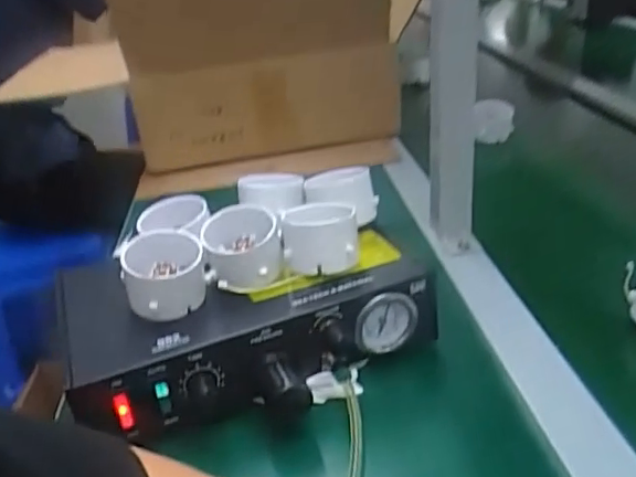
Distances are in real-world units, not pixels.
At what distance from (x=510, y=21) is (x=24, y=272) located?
1.601 m

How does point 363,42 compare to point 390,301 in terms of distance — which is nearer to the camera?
point 390,301

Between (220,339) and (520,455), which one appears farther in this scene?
(520,455)

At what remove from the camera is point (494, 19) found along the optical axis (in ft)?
6.932

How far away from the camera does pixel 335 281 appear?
42.5 cm

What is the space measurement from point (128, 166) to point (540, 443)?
129.2 cm

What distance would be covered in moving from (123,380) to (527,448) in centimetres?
27.7

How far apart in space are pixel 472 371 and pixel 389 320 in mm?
74

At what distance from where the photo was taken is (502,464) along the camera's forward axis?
456 mm

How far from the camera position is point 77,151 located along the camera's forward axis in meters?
1.521

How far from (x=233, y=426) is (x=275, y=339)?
0.202 ft

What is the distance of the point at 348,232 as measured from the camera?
0.415 m

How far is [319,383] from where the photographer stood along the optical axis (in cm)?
41.5

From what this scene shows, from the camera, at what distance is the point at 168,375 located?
380 millimetres

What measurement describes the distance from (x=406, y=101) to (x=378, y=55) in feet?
1.112

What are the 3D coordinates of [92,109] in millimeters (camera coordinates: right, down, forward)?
(-473, -270, 1356)

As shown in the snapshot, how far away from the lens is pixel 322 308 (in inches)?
16.15

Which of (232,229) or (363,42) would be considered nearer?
(232,229)

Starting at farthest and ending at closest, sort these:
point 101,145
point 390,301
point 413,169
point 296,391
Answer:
1. point 101,145
2. point 413,169
3. point 390,301
4. point 296,391

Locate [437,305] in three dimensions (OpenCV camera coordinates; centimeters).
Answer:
(8.1, 4.5, 43.8)

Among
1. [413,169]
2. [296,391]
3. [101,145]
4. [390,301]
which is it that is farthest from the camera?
[101,145]

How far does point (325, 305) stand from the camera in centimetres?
41.1

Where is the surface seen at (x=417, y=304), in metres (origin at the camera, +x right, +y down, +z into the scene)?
(0.067, 0.044, 0.434)
